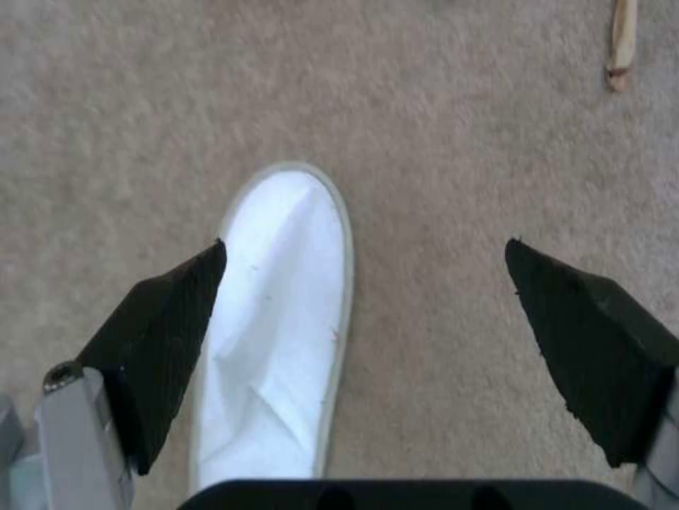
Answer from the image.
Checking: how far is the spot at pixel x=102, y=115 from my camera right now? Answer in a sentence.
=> In camera coordinates, the spot at pixel x=102, y=115 has a depth of 11.9 in.
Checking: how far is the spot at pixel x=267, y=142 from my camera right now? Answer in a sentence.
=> In camera coordinates, the spot at pixel x=267, y=142 has a depth of 11.7 in.
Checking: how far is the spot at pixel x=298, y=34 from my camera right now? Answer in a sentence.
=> In camera coordinates, the spot at pixel x=298, y=34 has a depth of 12.8 in.
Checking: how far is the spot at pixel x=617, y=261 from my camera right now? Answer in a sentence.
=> In camera coordinates, the spot at pixel x=617, y=261 has a depth of 10.8 in.
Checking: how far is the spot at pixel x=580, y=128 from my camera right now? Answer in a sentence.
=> In camera coordinates, the spot at pixel x=580, y=128 has a depth of 12.0 in.
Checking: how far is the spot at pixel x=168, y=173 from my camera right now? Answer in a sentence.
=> In camera coordinates, the spot at pixel x=168, y=173 has a depth of 11.3 in.
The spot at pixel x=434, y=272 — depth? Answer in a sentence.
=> From the viewpoint of this photo, the spot at pixel x=434, y=272 is 10.6 in away.
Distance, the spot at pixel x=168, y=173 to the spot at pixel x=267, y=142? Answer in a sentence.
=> The spot at pixel x=168, y=173 and the spot at pixel x=267, y=142 sit about 3.4 in from each other.
